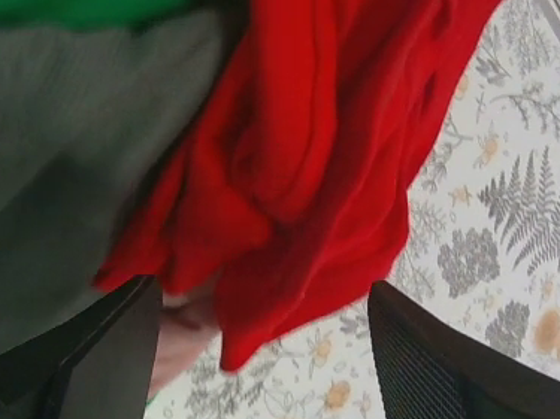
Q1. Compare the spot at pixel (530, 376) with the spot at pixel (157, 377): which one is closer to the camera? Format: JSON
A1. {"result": "spot at pixel (530, 376)"}

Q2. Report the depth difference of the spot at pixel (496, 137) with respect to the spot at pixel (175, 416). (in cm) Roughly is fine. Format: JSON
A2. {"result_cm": 12}

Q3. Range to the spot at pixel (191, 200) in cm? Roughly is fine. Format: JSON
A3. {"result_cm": 15}

